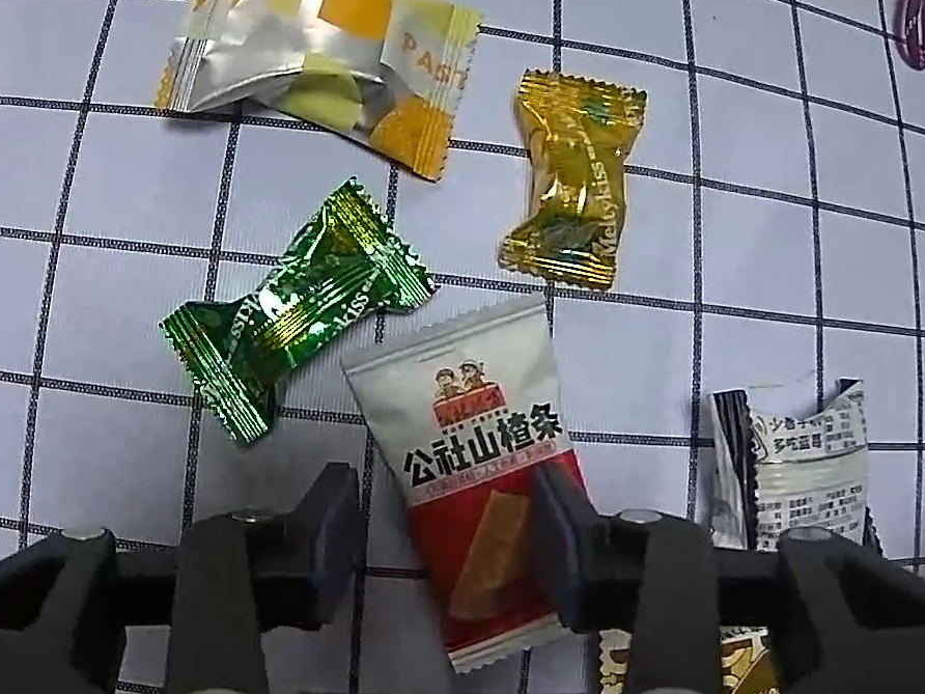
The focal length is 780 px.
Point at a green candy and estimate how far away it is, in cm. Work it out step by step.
Position in the image: (296, 321)
Edge pixels: (196, 392), (398, 235)
Apparent size = √((398 − 196)² + (392 − 235)²) = 256 px
Actual size ≈ 5.8 cm
Distance = focal length × actual size / apparent size = 780 × 5.8 / 256 = 17.7 cm
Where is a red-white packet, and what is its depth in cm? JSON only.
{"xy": [477, 466], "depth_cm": 16.8}
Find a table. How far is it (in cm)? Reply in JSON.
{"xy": [752, 123], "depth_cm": 21.1}
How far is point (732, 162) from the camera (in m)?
0.21
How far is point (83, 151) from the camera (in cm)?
17.8
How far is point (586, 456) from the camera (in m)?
0.18
